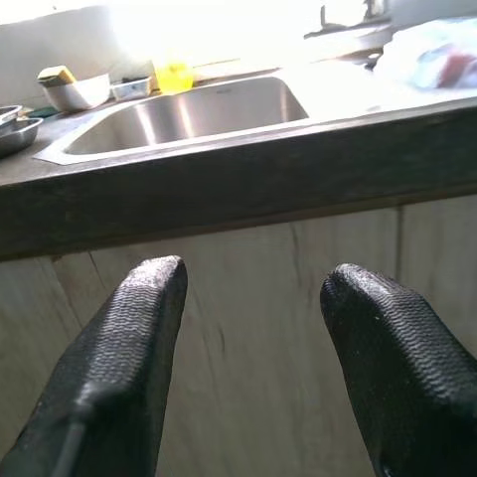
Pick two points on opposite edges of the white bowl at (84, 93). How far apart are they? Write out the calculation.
Actual span ≈ 11.9 cm
Opposite edges: (50, 102), (110, 88)
Span in pixels = √((110 - 50)² + (102 - 88)²) = 62 px
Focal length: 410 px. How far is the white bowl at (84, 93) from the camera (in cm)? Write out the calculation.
Distance from the camera = focal length · actual span / span in pixels = 410 · 11.9 / 62 = 78.7 cm
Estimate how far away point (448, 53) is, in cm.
50.2
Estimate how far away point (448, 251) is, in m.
0.433
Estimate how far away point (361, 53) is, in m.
0.811
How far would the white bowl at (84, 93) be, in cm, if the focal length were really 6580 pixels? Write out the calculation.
Distance from the camera = focal length · actual span / span in pixels = 6580 · 11.9 / 62 = 1262.9 cm
